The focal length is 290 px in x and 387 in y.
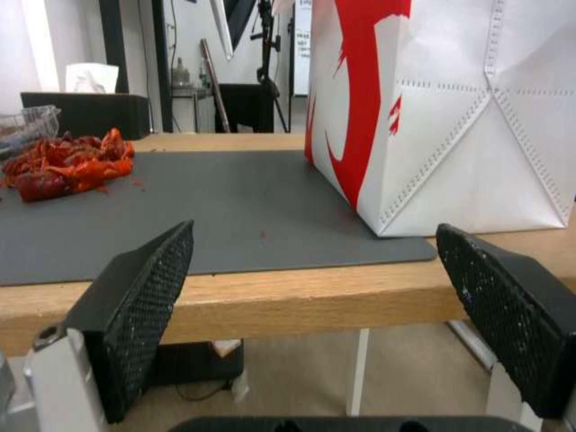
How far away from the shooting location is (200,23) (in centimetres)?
250.3

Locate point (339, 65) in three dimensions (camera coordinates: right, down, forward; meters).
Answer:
(0.050, -0.115, 0.288)

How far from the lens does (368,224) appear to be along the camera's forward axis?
0.25 metres

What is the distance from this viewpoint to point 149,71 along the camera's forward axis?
3.851ft

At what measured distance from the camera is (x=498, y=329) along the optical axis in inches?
3.33

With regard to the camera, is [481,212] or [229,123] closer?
[481,212]

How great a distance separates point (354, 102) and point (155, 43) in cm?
123.6

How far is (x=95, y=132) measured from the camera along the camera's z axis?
66.3 cm

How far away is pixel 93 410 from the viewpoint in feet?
0.20

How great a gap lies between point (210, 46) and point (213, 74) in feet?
0.75

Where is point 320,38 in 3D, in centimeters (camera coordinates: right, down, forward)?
(3.6, -15.4, 32.9)

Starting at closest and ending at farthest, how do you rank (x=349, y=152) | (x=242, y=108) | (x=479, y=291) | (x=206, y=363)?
(x=479, y=291) < (x=349, y=152) < (x=206, y=363) < (x=242, y=108)

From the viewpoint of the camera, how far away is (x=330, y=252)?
0.728 ft

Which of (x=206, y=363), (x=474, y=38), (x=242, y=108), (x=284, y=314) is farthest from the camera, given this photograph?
(x=242, y=108)

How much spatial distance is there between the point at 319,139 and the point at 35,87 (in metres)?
0.74

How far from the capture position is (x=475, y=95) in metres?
0.23

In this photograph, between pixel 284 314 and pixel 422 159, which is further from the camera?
pixel 422 159

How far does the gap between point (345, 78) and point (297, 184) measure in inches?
5.13

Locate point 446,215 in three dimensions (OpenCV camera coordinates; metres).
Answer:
(0.132, -0.002, 0.243)

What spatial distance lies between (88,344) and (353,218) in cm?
24.1

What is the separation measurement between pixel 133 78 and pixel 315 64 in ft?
3.06

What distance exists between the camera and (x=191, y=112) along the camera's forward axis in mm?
1772

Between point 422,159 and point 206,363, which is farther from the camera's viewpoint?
point 206,363
